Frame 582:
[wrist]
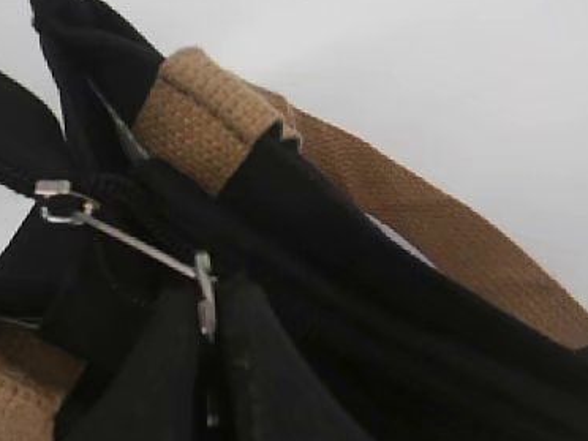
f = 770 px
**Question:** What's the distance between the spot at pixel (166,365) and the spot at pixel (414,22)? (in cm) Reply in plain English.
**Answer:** The Euclidean distance from the spot at pixel (166,365) to the spot at pixel (414,22) measures 35.4 cm.

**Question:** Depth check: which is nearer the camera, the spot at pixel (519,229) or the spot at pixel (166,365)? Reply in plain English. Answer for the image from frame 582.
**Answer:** Out of the spot at pixel (519,229) and the spot at pixel (166,365), closest to the camera is the spot at pixel (166,365).

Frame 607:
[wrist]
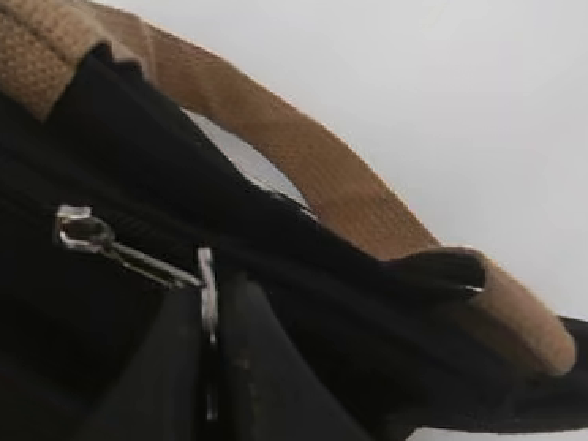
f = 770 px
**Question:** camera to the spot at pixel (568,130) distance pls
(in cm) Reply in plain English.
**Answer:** The estimated depth of the spot at pixel (568,130) from the camera is 40.8 cm.

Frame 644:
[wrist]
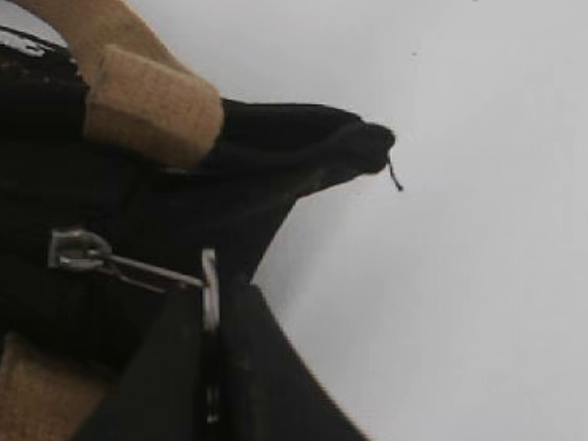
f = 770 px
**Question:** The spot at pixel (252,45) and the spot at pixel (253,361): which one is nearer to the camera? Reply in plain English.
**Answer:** Checking the spot at pixel (252,45) against the spot at pixel (253,361), the one with less depth is the spot at pixel (253,361).

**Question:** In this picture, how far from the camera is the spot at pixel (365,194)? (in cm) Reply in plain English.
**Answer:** Seen from the camera, the spot at pixel (365,194) lies at a depth of 36.0 cm.

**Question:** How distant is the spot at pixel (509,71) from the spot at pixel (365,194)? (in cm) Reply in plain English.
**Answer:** The estimated distance from the spot at pixel (509,71) to the spot at pixel (365,194) is 9.4 cm.

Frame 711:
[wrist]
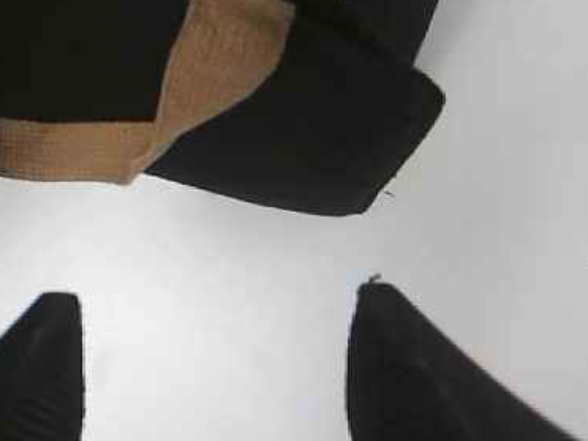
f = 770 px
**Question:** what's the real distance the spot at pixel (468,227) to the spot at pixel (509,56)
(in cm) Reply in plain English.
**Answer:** As the crow flies, the spot at pixel (468,227) to the spot at pixel (509,56) is 8.0 cm.

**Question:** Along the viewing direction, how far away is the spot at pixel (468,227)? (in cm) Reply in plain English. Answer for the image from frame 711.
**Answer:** From where the picture was taken, the spot at pixel (468,227) is about 37.3 cm away.

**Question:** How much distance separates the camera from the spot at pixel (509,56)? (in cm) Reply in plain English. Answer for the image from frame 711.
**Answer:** From the look of it, the spot at pixel (509,56) is 36.1 cm from the camera.

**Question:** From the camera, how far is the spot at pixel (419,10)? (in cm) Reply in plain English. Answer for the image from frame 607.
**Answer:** Seen from the camera, the spot at pixel (419,10) lies at a depth of 41.5 cm.

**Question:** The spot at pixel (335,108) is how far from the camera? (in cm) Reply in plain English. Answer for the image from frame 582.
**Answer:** Looking through the camera, the spot at pixel (335,108) is about 40.1 cm away.

